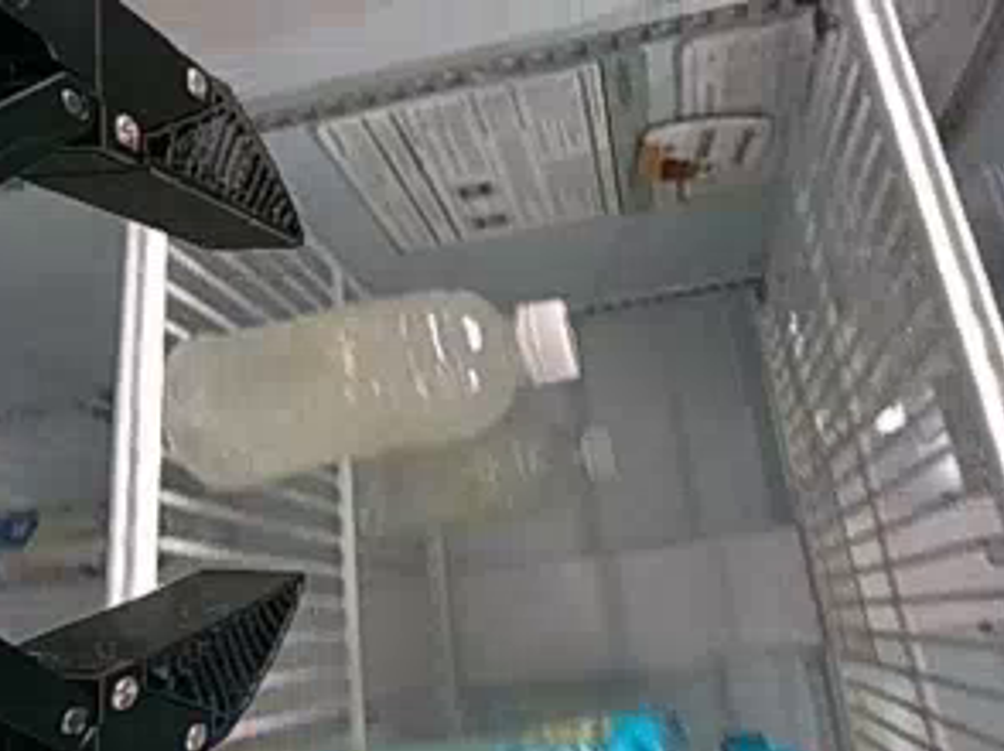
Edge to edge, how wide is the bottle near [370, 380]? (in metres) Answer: 0.056 m
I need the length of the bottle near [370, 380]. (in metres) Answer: 0.154 m
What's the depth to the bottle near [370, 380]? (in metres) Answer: 0.269 m
